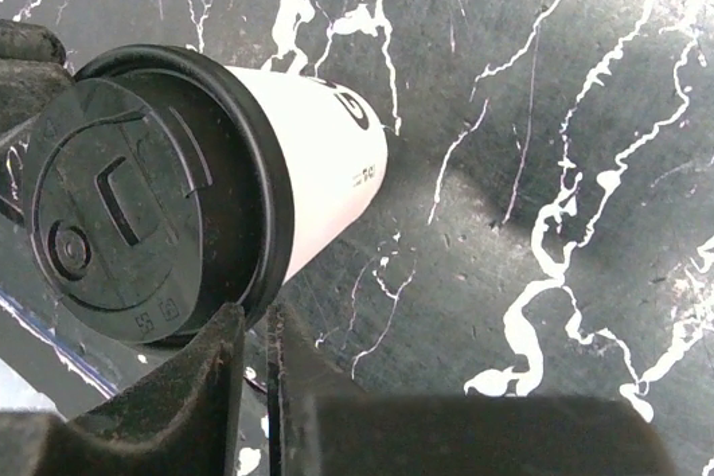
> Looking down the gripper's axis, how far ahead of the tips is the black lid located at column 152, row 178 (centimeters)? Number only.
2.1
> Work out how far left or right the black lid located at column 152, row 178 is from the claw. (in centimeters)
2.3 to the left
